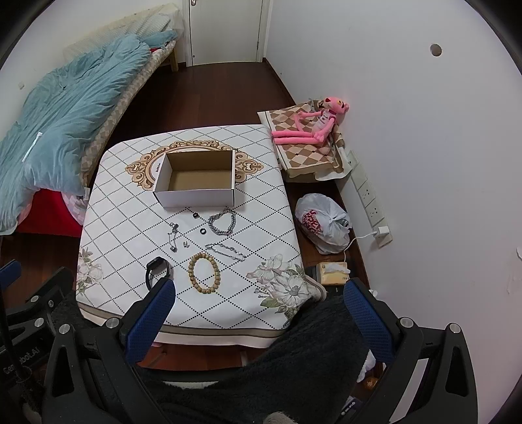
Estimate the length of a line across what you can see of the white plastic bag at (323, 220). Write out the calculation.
True span ≈ 31.0 cm
Edges: (304, 195), (345, 248)
Apparent span = √((345 − 304)² + (248 − 195)²) = 67 px
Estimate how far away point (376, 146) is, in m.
0.64
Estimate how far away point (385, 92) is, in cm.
50.2
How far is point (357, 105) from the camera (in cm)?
68.6
